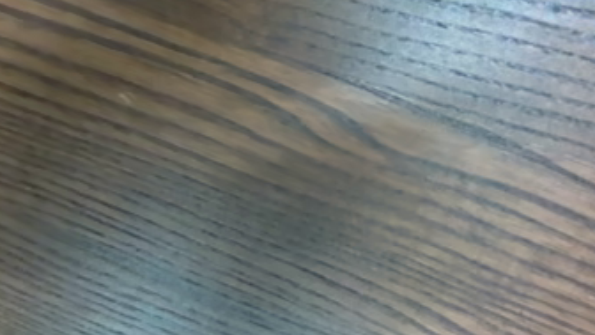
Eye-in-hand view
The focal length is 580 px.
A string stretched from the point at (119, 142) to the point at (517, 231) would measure 12.0 centimetres.
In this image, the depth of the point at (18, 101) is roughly 16.4 centimetres.
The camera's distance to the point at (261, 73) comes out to 16.5 centimetres.
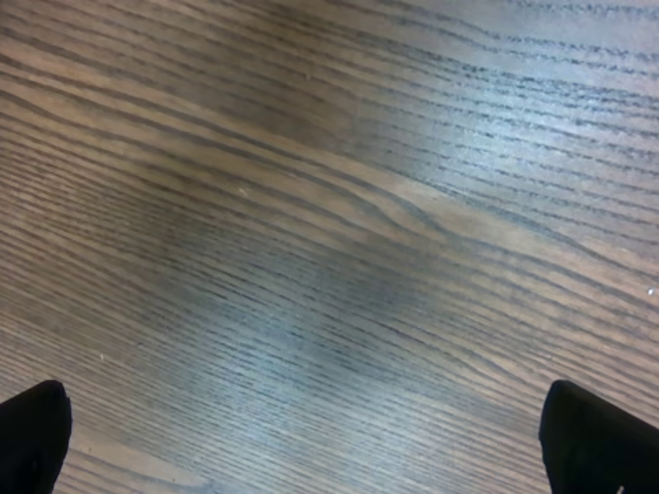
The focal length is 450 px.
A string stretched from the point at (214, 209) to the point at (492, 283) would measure 11.0 centimetres.
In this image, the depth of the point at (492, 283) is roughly 17.2 centimetres.
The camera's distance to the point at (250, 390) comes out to 19.4 centimetres.
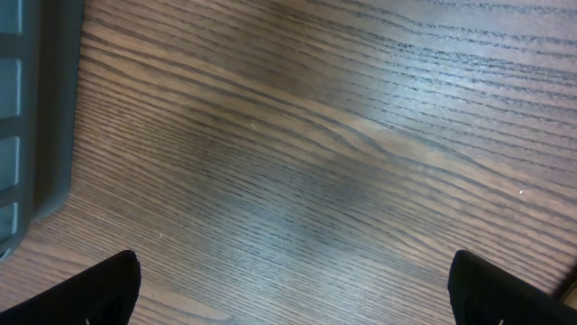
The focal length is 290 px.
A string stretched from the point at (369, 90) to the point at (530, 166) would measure 9.6 centimetres.
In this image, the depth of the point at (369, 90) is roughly 15.7 centimetres.
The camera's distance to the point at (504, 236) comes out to 16.8 centimetres.
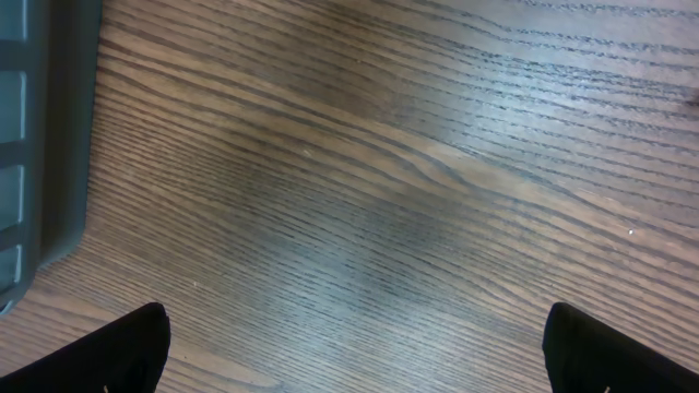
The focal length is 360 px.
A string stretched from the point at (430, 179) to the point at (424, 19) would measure 6.9 centimetres.
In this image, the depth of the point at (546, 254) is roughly 16.8 centimetres.
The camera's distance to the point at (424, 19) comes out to 14.8 centimetres.
